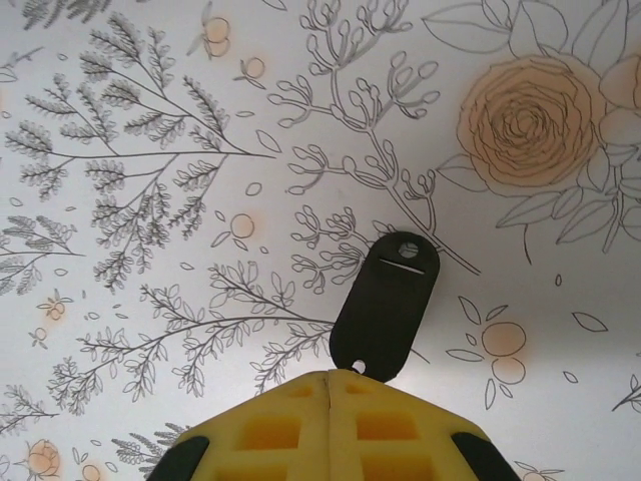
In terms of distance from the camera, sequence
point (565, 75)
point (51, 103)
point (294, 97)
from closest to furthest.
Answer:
1. point (565, 75)
2. point (294, 97)
3. point (51, 103)

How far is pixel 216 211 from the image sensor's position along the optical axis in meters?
0.14

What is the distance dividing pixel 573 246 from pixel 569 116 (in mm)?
37

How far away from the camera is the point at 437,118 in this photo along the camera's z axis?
121 millimetres

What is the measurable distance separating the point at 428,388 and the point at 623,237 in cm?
7.3

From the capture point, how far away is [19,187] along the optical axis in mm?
165

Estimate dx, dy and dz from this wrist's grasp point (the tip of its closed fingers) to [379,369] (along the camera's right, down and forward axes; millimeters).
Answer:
(14, 1, 16)

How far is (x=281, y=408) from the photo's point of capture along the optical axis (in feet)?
0.24

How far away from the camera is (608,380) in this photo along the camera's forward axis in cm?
11.4

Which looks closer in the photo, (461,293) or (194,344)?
(461,293)

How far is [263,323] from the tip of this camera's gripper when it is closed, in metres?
0.05

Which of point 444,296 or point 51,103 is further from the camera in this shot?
point 51,103

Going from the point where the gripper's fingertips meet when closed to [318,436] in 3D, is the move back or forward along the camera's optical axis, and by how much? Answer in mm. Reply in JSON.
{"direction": "back", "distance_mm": 30}

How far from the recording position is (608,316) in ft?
0.37

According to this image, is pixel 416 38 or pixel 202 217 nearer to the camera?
pixel 416 38

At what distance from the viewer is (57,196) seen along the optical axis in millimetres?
161

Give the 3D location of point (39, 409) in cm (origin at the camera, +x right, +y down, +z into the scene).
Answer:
(-12.7, 7.5, 17.2)

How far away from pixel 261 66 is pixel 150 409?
0.14 m

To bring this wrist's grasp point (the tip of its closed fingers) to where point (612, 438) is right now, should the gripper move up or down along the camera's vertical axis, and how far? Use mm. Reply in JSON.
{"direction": "down", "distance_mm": 23}

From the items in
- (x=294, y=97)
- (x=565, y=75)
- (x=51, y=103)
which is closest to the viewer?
(x=565, y=75)

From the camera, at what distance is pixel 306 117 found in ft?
0.43

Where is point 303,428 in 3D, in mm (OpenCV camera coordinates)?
(-3, 32, 67)

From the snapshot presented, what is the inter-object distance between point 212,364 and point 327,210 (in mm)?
73

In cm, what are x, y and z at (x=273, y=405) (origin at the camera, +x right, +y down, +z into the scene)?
(-0.9, 3.1, 7.3)

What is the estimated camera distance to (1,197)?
6.63 inches

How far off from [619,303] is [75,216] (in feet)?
0.64
